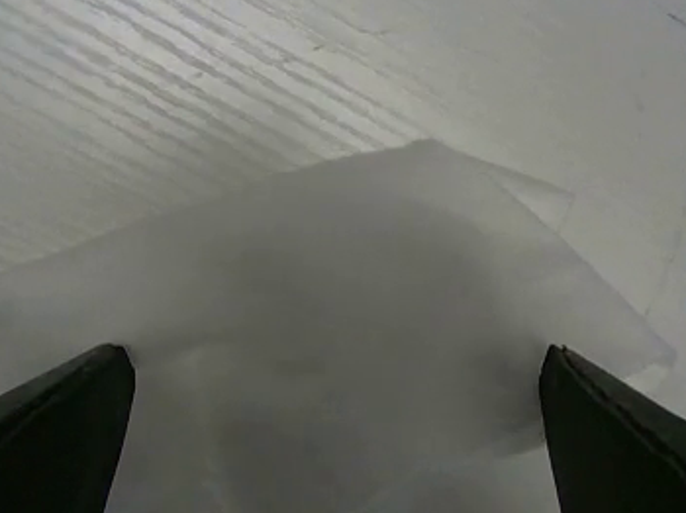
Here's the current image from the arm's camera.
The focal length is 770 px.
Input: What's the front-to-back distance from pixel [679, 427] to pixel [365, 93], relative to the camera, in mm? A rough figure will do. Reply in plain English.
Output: Relative to pixel [679, 427], pixel [365, 93] is further back by 73 mm.
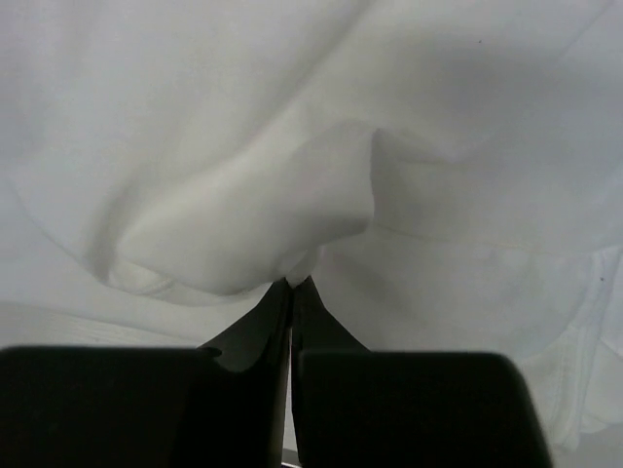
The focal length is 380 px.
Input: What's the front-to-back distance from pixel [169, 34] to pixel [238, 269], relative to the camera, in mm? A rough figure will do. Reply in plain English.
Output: Relative to pixel [169, 34], pixel [238, 269] is further back by 35 mm.
